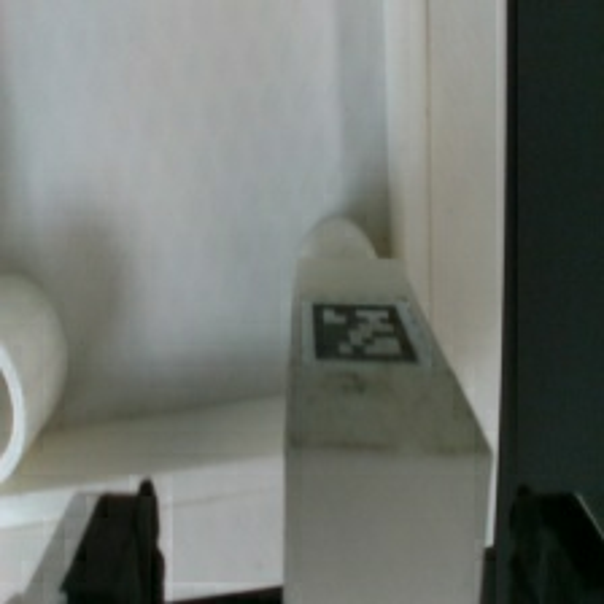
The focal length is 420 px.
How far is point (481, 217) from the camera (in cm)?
12.5
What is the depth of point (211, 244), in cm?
15.2
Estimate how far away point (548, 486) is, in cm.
17.0
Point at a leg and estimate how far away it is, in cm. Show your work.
Position in the image: (378, 405)
Edges: (289, 430), (481, 430)
Span in the image = 481 - 289 = 192 px
Physical span ≈ 3.1 cm
Distance from the camera = focal length * physical span / span in the image = 420 * 3.1 / 192 = 6.8 cm
